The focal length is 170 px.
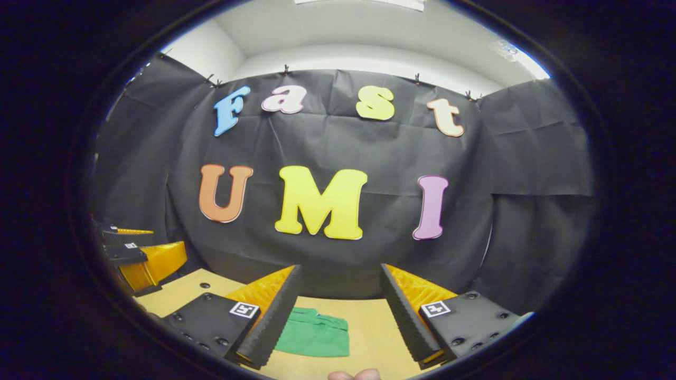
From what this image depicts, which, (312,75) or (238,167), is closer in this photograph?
(238,167)

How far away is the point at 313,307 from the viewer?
54.0 centimetres

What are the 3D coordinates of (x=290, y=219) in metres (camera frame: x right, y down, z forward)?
(-0.191, 0.115, 0.637)

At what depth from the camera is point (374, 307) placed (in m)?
0.56

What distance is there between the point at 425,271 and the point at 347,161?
0.66 metres

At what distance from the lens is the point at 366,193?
25.49 inches

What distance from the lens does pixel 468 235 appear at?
2.057 ft

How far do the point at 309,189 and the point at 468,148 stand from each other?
826mm

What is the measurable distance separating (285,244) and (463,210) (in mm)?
812

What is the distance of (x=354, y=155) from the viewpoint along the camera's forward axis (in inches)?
26.54

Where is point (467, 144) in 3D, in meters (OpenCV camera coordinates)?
(0.674, -0.297, 0.661)

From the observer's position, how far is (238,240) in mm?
612

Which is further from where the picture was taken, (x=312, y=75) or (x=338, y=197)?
(x=312, y=75)

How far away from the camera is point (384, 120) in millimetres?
708

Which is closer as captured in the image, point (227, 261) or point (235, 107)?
point (227, 261)

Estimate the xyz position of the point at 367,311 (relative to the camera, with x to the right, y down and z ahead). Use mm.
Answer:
(118, 555, 537)

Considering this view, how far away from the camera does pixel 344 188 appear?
649 mm

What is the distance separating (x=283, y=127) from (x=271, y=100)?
236mm

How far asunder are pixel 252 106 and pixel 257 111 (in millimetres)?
74

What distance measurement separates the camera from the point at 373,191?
0.65 m

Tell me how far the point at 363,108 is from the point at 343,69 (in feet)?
1.23
